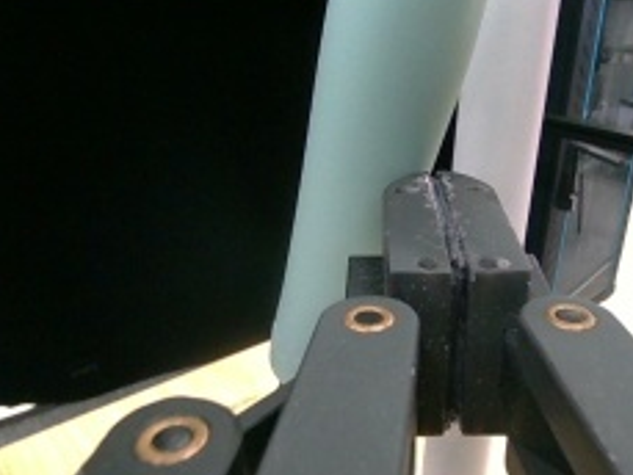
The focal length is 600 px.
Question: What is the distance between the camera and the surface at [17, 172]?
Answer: about 108.6 centimeters

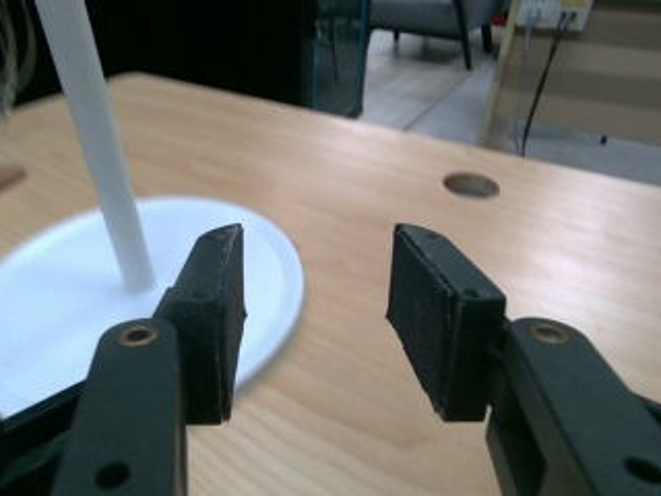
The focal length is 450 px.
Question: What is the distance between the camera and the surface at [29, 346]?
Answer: about 23.5 centimeters

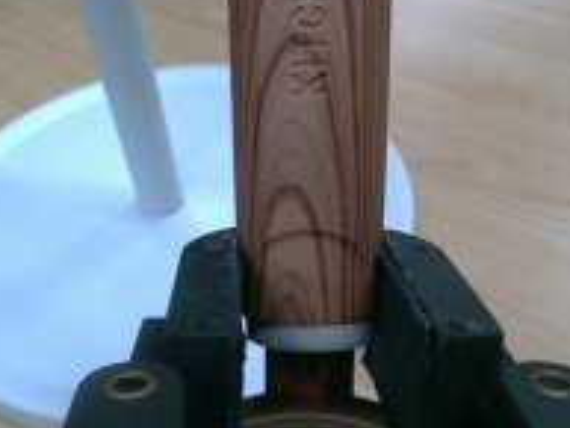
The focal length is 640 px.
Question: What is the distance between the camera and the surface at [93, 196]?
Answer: about 27.7 centimeters

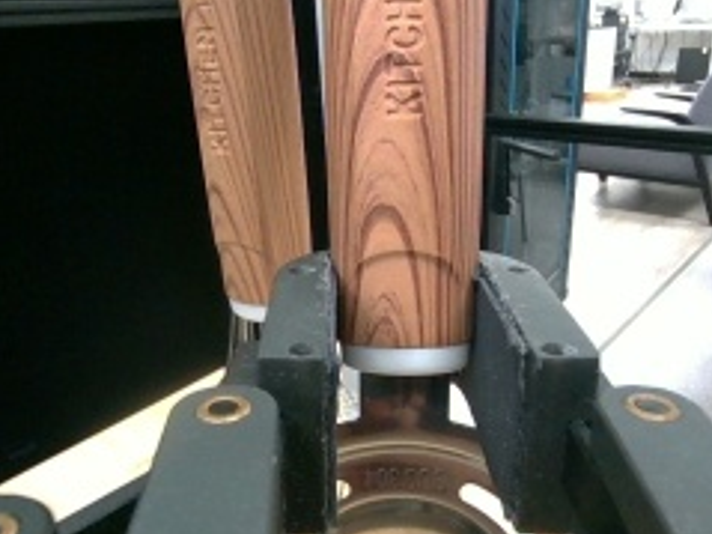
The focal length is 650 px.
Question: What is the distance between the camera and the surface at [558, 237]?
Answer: about 221.2 centimeters

